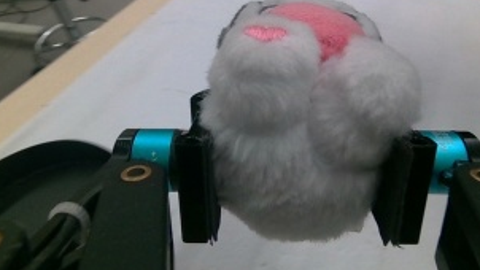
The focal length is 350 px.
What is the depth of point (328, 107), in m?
0.075
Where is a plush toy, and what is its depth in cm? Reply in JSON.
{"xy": [310, 104], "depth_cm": 7.7}
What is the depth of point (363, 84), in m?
0.074
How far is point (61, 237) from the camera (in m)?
0.060
